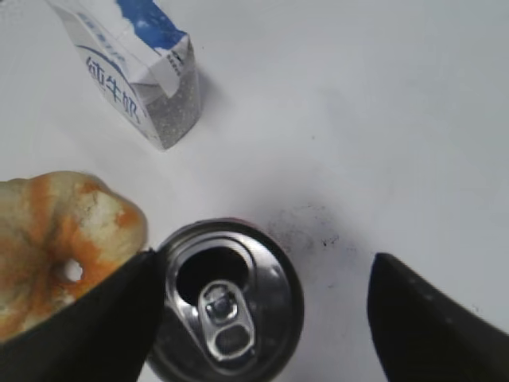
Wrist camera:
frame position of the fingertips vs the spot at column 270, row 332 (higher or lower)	higher
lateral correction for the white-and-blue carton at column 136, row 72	left
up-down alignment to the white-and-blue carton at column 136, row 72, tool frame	55 mm up
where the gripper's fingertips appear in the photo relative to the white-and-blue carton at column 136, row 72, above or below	below
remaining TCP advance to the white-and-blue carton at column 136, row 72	92 mm
